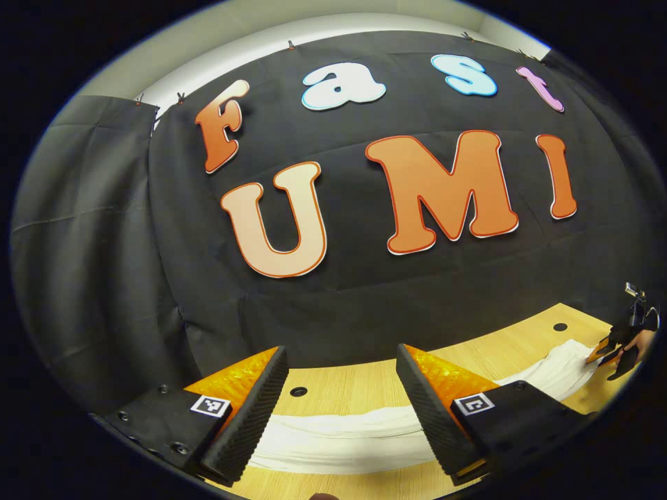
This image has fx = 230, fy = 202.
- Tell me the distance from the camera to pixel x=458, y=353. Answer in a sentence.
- Pixel x=458, y=353 sits about 50.5 cm away.
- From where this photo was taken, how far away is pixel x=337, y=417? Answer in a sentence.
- I'd say 41.4 cm.
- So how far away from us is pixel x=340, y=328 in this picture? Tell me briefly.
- Roughly 61.2 cm.
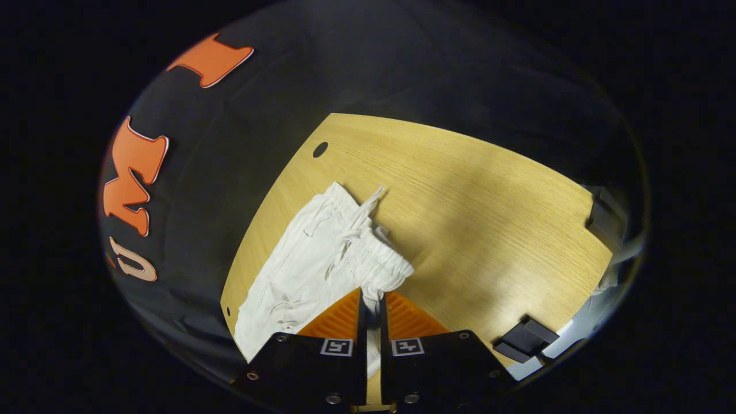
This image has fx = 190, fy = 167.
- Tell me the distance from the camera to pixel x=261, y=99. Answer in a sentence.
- Pixel x=261, y=99 sits about 34.1 cm away.
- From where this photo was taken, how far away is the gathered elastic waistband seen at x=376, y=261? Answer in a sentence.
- I'd say 16.0 cm.
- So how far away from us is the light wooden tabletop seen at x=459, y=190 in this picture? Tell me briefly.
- Roughly 21.9 cm.
